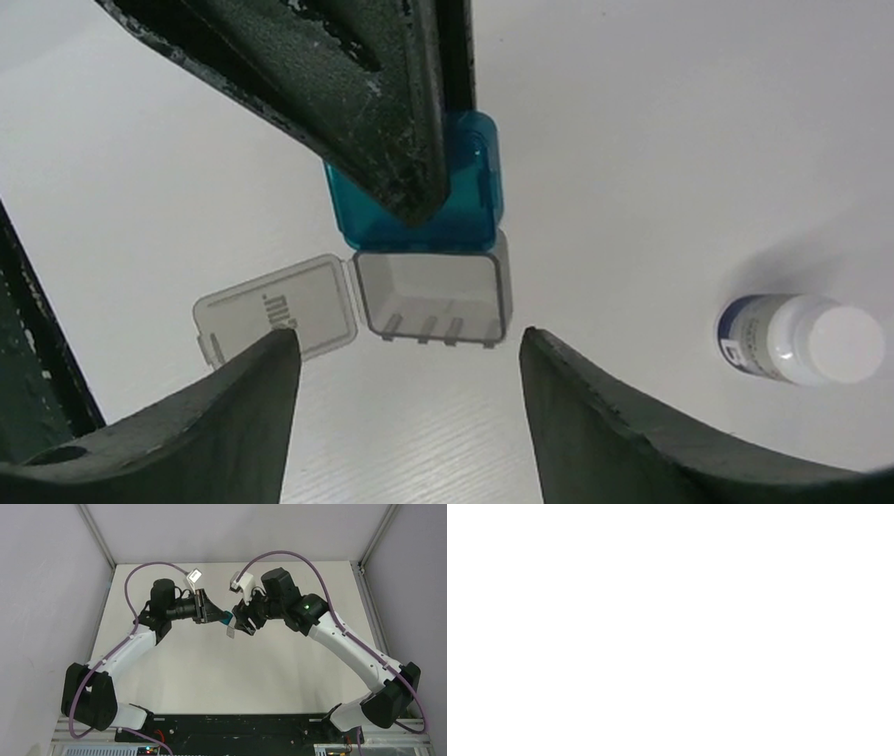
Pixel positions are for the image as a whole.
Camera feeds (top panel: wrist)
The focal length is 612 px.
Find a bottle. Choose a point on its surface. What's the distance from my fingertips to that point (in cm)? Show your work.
Where the fingertips would meet: at (408, 341), depth ≈ 14.9 cm
Bottle: at (799, 338), depth ≈ 30.8 cm
Ahead = object depth - fingertip depth = 30.8 - 14.9 = 15.9 cm
Right of the fingertips ≈ 19.9 cm
Down from the fingertips ≈ 1.7 cm
Total distance = √(ahead² + right² + down²) = √(15.9² + 19.9² + 1.7²) = 25.5 cm
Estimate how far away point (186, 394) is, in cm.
10.0
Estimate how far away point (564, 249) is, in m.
0.389
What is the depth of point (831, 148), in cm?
39.0
